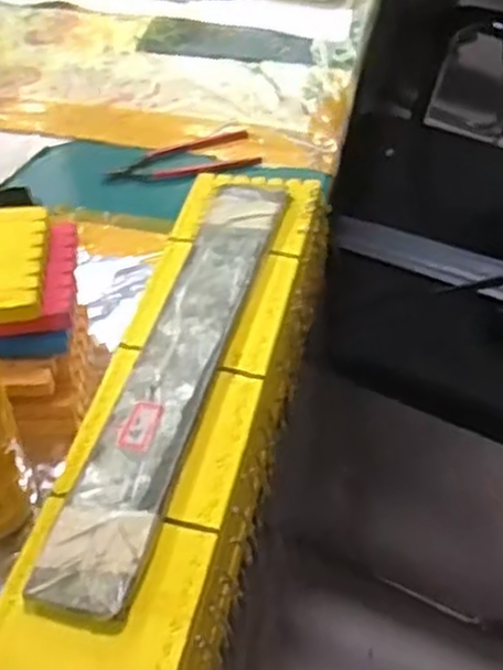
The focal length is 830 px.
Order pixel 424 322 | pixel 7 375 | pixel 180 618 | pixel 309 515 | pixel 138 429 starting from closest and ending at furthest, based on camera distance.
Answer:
pixel 180 618, pixel 138 429, pixel 7 375, pixel 424 322, pixel 309 515

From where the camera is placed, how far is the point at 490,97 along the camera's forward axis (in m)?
2.20

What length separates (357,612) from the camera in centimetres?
117.6

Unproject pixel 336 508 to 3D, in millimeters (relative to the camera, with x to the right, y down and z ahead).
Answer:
(124, 252, 1206)

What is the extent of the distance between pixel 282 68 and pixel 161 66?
11.1 cm

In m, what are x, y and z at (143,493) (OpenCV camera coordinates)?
(-0.047, 0.069, 0.359)

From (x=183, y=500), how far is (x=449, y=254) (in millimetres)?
461

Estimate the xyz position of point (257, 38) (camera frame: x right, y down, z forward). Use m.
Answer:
(0.006, -0.284, 0.797)

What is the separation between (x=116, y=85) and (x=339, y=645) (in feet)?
2.63

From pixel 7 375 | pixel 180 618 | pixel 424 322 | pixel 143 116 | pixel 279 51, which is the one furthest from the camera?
pixel 424 322

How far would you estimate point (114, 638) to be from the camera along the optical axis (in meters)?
0.32

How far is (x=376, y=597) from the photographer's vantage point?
3.917 ft

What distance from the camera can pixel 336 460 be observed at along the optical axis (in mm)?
1212

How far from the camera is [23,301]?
1.398 feet

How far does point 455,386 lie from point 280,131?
0.38m

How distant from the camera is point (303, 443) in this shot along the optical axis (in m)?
1.19

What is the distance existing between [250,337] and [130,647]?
6.68 inches

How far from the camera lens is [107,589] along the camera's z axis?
325mm

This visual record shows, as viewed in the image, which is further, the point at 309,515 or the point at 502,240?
the point at 309,515

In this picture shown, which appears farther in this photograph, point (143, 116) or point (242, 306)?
point (143, 116)

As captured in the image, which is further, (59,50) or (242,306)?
(59,50)

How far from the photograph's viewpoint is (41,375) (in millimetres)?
444
